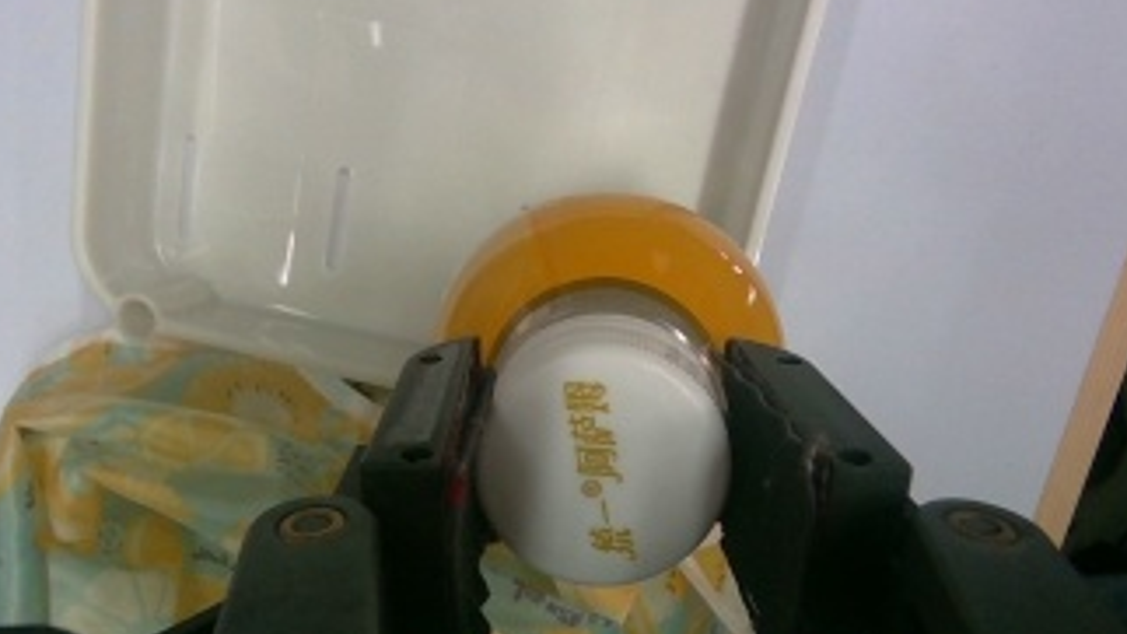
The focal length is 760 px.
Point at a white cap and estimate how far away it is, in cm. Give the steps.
Pixel: (600, 464)
Endpoints: (602, 313), (602, 583)
Span in pixels = 583 - 313 = 270 px
Actual span ≈ 3.4 cm
Depth = focal length * actual span / span in pixels = 760 * 3.4 / 270 = 9.6 cm
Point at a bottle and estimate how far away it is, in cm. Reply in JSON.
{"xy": [607, 295], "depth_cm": 11.5}
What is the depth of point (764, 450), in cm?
8.9
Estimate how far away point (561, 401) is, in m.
0.091
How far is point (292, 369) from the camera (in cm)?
23.7
